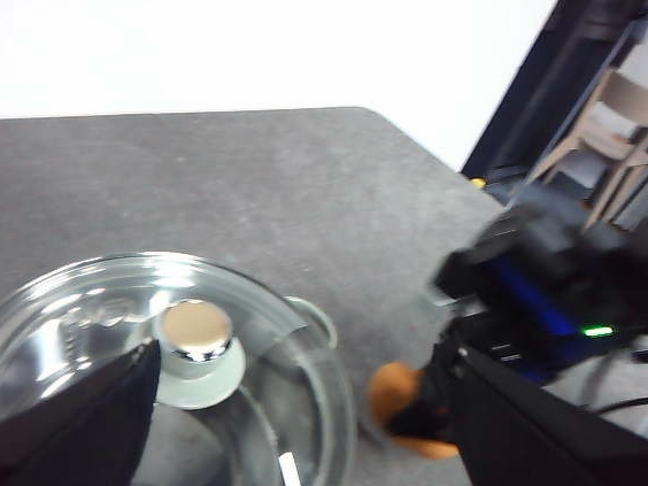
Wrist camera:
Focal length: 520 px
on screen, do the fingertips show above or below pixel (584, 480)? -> Above.
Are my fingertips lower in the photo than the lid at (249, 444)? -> No.
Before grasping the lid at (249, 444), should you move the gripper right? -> no
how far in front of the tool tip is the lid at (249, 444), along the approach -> Roughly 9.1 in.
